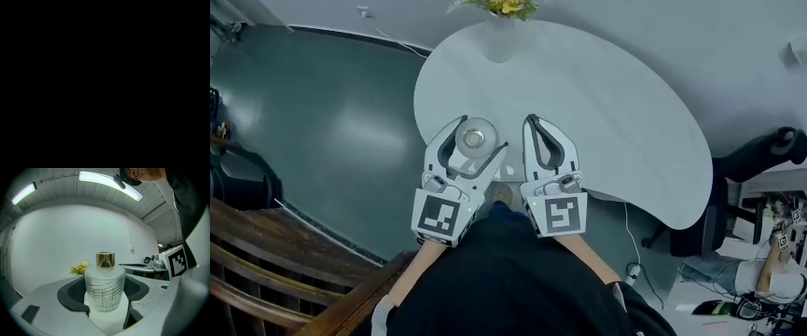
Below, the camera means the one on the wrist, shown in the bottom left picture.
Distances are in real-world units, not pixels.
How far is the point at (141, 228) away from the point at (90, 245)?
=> 1492mm.
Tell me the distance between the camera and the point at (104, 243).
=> 733mm.
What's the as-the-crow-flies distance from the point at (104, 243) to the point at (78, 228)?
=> 460mm.
